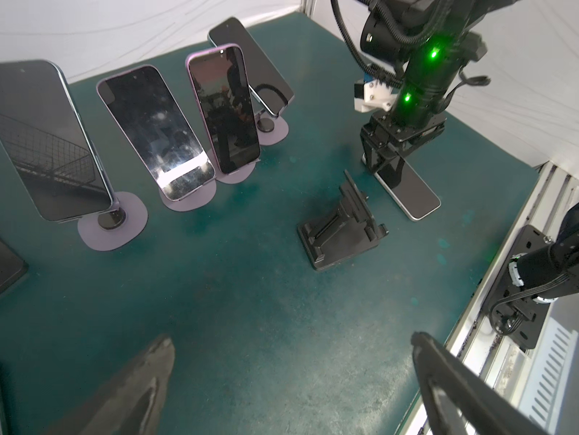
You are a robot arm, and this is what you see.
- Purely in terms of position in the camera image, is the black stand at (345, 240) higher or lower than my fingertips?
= Higher.
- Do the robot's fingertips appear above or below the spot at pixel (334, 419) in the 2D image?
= Above.
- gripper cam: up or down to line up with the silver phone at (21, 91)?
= up
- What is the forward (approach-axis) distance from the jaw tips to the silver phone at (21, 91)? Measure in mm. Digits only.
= 194
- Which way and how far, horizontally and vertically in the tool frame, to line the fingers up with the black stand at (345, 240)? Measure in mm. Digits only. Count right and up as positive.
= 86, -117
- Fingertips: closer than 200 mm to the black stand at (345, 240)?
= No.
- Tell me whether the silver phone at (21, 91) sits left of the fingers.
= Yes.
